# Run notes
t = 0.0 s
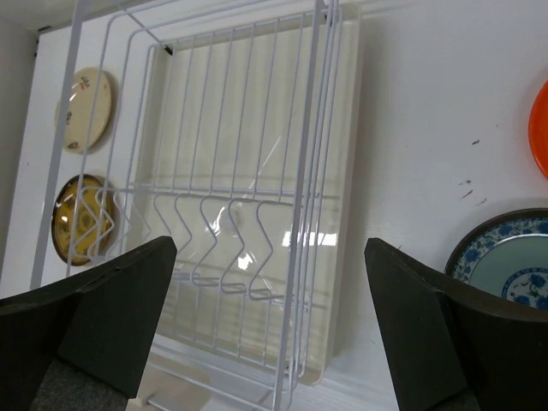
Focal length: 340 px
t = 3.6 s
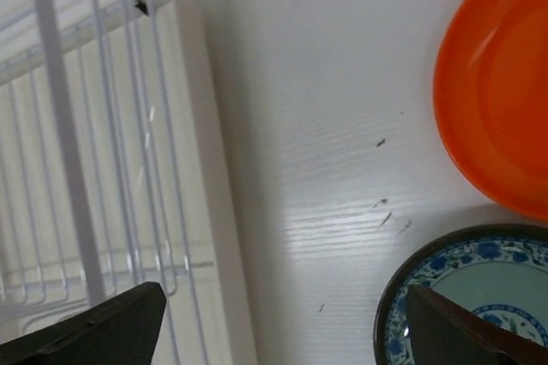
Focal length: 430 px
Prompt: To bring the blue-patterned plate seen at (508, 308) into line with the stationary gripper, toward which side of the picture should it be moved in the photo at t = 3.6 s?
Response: left

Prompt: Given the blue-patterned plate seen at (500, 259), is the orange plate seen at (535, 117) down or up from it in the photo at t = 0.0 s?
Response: up

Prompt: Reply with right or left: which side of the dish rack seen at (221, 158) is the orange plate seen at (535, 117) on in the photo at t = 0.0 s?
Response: right

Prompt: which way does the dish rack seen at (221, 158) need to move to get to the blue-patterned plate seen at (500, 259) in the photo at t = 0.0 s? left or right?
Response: right

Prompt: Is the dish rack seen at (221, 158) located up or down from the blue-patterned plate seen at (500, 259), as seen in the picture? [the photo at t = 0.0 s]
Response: up

